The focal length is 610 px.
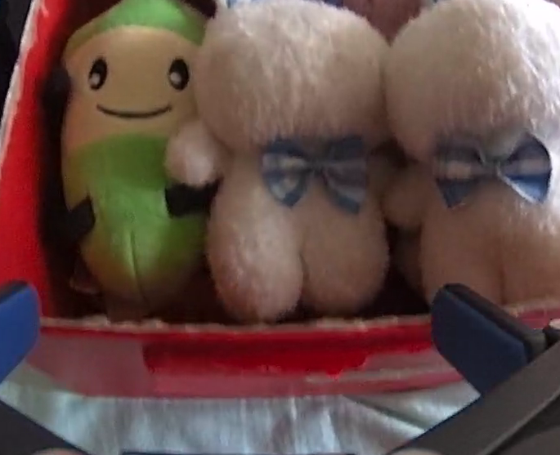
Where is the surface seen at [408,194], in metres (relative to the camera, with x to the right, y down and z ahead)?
(0.049, -0.012, 0.229)

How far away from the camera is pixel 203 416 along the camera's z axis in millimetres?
282

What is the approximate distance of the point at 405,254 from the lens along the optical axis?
0.781 feet

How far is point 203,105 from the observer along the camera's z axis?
0.682 ft

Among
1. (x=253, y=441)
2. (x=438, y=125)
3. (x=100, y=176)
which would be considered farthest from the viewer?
(x=253, y=441)

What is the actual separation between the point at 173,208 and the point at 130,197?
0.017 m

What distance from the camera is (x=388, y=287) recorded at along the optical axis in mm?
239

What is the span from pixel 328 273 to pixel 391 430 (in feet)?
0.345

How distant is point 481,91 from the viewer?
0.176m

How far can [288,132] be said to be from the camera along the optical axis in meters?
0.200

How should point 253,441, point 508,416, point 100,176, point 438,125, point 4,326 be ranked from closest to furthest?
point 508,416 → point 4,326 → point 438,125 → point 100,176 → point 253,441

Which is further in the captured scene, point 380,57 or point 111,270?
point 111,270

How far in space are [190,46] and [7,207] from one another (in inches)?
3.84

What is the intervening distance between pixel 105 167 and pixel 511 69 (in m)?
0.146

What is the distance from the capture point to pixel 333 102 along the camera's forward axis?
19.7 centimetres

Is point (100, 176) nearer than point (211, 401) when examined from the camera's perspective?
Yes

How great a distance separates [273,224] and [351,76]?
2.27 inches

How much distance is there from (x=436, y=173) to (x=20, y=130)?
150 mm

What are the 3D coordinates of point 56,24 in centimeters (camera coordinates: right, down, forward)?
(-9.7, -8.6, 24.2)

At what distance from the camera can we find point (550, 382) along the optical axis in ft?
0.264

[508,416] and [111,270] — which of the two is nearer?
[508,416]

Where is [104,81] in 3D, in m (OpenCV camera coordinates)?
(-0.068, -0.056, 0.225)

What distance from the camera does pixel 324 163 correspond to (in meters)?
0.214
